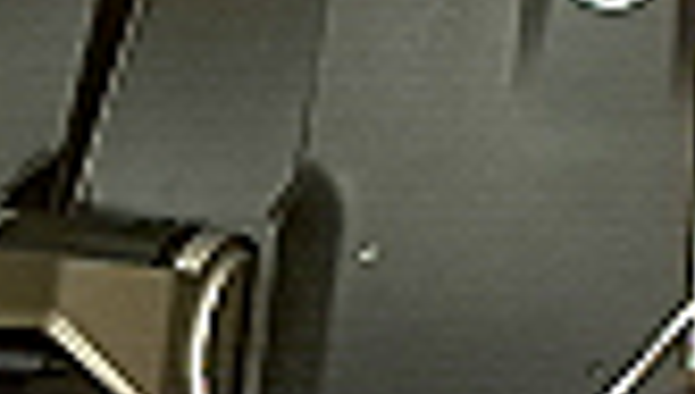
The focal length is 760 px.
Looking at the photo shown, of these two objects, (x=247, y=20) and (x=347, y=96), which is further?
(x=247, y=20)

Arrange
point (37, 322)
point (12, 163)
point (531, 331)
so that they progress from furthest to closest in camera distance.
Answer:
point (12, 163)
point (531, 331)
point (37, 322)

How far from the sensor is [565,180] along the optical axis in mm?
440

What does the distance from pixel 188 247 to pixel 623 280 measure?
0.235 m

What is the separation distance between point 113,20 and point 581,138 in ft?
1.189

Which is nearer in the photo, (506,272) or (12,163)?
(506,272)

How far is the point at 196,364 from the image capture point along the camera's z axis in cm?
38.8

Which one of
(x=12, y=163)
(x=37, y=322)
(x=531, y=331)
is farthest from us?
(x=12, y=163)

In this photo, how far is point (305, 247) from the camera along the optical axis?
46.1cm

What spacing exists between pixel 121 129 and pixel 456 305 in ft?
0.966

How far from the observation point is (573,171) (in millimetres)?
440

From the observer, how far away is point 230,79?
55.8cm

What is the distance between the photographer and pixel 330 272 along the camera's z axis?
454 millimetres

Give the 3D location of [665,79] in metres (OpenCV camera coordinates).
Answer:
(0.174, -0.064, 0.438)

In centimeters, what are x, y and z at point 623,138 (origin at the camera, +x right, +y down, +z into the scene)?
(15.1, -3.2, 43.7)

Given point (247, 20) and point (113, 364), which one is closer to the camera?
point (113, 364)

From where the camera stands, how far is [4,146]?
0.560 m

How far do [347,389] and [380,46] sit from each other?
0.216 metres

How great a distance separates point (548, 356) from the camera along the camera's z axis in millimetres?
416

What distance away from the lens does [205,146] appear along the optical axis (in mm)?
544

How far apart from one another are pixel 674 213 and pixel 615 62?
0.092 metres

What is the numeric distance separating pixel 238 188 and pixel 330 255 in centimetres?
10.1

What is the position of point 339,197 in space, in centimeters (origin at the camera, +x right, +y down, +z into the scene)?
(-0.6, 0.0, 46.8)
